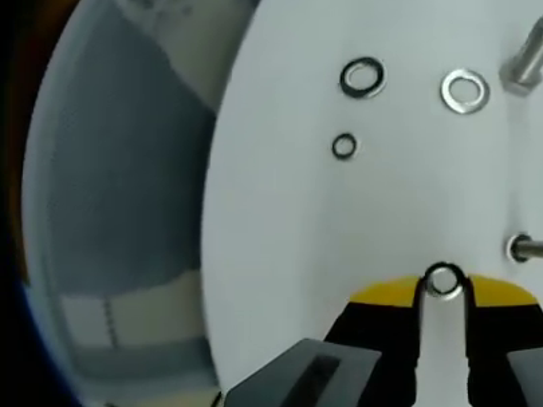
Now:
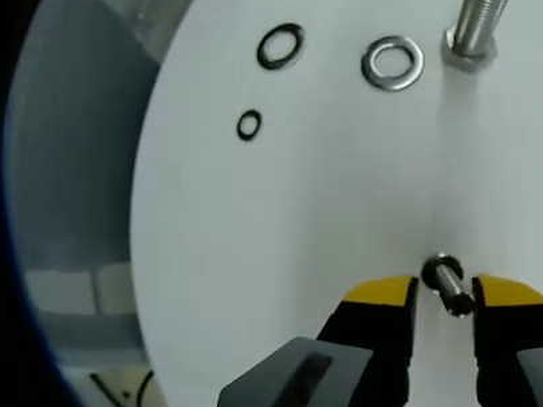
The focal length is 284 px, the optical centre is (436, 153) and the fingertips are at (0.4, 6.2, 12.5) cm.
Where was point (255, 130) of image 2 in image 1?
[351, 151]
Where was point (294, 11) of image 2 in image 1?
[365, 44]
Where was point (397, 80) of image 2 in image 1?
[470, 105]
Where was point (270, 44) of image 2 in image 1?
[351, 75]
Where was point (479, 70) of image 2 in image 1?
[529, 94]
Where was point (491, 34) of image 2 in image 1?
[540, 67]
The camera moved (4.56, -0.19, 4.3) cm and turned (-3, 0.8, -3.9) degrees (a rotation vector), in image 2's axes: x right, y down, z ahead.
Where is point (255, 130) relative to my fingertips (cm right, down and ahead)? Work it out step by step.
In image 1: (351, 151)
Lens distortion: too large to triangulate
Depth by eye ≈ 14.0 cm
Right of the camera ≈ -10.5 cm
Down from the camera ≈ -1.3 cm
Offset = (right, down, depth) - fingertips = (-10.5, -1.3, 14.0) - (0.4, 6.2, 12.5) = (-10.9, -7.5, 1.5) cm
Between the fingers? no
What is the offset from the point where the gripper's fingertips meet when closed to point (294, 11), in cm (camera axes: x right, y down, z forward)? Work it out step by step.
In image 1: (365, 44)
Lens distortion: too large to triangulate
Depth by eye ≈ 15.9 cm
Right of the camera ≈ -9.7 cm
Down from the camera ≈ -9.7 cm
Offset = (right, down, depth) - fingertips = (-9.7, -9.7, 15.9) - (0.4, 6.2, 12.5) = (-10.1, -15.9, 3.4) cm
Between the fingers? no
